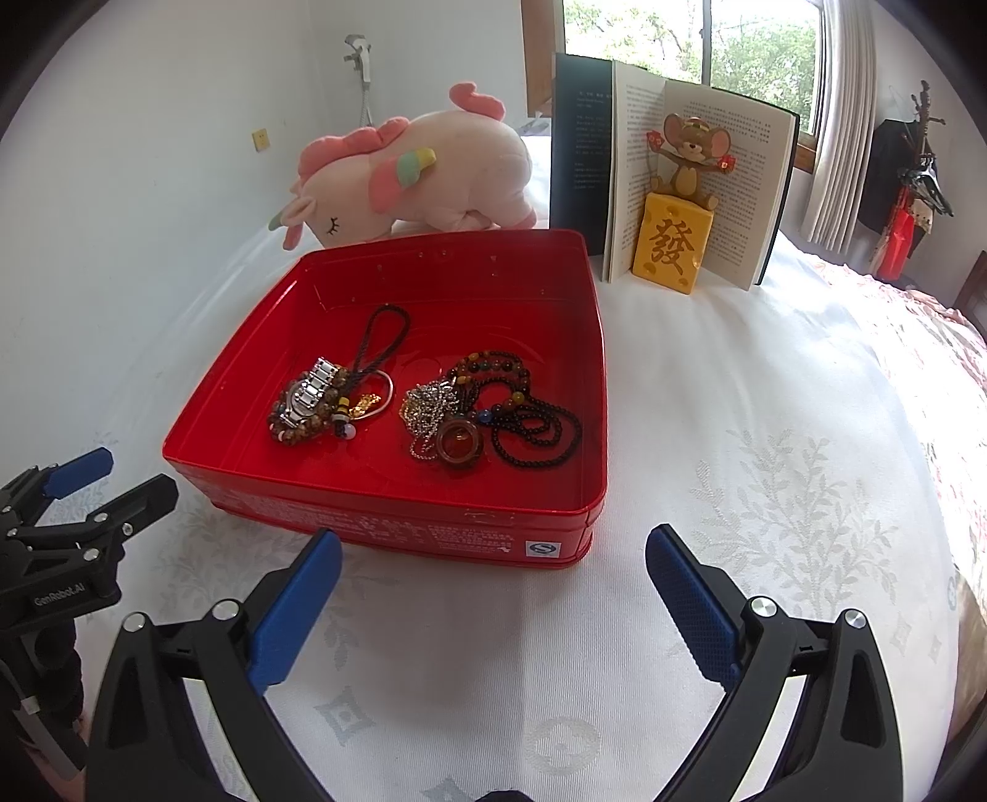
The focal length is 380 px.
Flicking between left and right images of a stereo camera here, which would appear to jump less: the pink plush unicorn or the open book? Format: JSON
=> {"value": "the pink plush unicorn"}
If you average the pixel positions of the silver watch and the open book, is the result to the left or right of the open book? Format: JSON
=> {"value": "left"}
When pixel columns are numbered from the right, which object has the smaller column index, the round amber pendant or the yellow block at x=673, y=247? Format: JSON
=> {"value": "the yellow block"}
With focus locked on the open book, does the pink plush unicorn sit behind the focus or in front of the focus? Format: JSON
=> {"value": "behind the focus"}
If a wiper moved leftward across the whole photo, which would it pass later, the round amber pendant or the open book? Format: JSON
=> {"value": "the round amber pendant"}
If a lid made to fit the yellow block at x=673, y=247 were put over the round amber pendant, would it be too small? Format: JSON
=> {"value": "no"}
